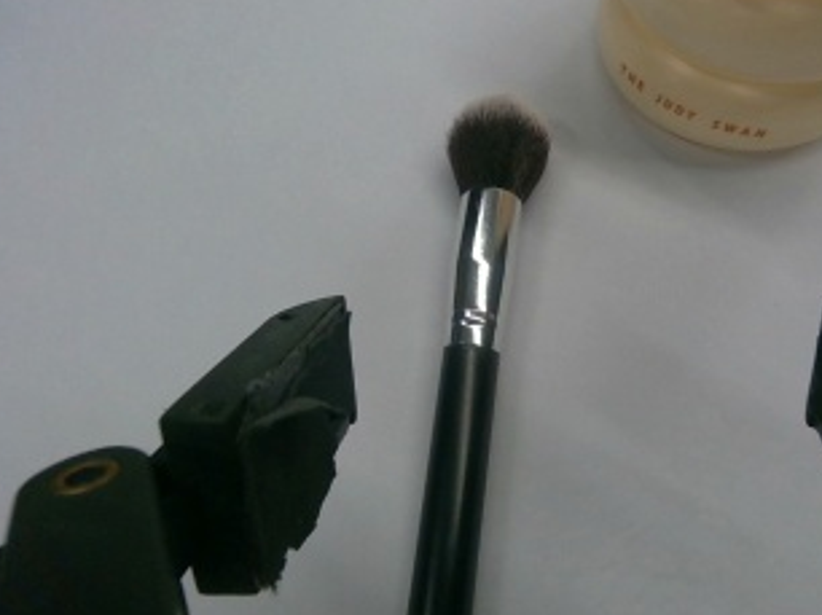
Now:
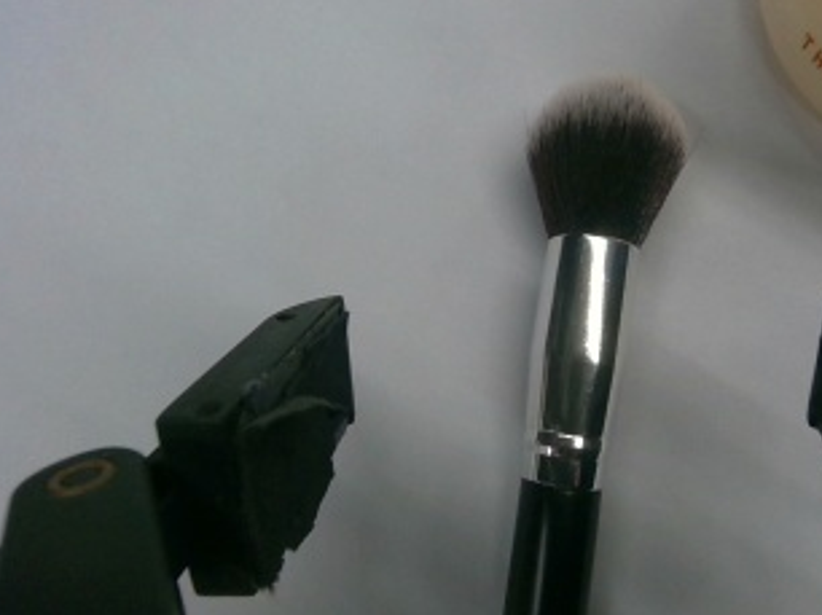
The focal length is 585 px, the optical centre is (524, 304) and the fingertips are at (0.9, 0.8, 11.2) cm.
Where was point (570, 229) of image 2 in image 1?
[474, 187]
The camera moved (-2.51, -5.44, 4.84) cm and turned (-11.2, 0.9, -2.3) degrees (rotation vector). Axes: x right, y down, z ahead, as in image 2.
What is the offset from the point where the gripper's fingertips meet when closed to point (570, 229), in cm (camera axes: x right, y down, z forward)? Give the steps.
Match in image 1: (474, 187)
Lens distortion: small
With the camera's turn undone = (474, 187) rotated by (11.2, -0.9, 2.3) degrees = (469, 59)
Disparity in y = 59 - 229 = -170 px
Pixels from centre = 59 - 304 = -245 px
Depth = (focal length * move down - pixels from centre * move ahead) / disparity = (585 * (-5.44) - (-245) * 4.84) / (-170) = (-3182.4 - (-1185.8)) / (-170) = -1996.6 / (-170) = 11.7 cm
Right of the camera = (x - centre x) * depth / focal length = (570 - 524) * 11.7 / 585 = 0.9 cm
Down from the camera = (y - centre y) * depth / focal length = (229 - 304) * 11.7 / 585 = -1.5 cm
Offset = (right, down, depth) - fingertips = (0.9, -1.5, 11.7) - (0.9, 0.8, 11.2) = (0.0, -2.3, 0.5) cm
Is that point where the fingertips would close? no
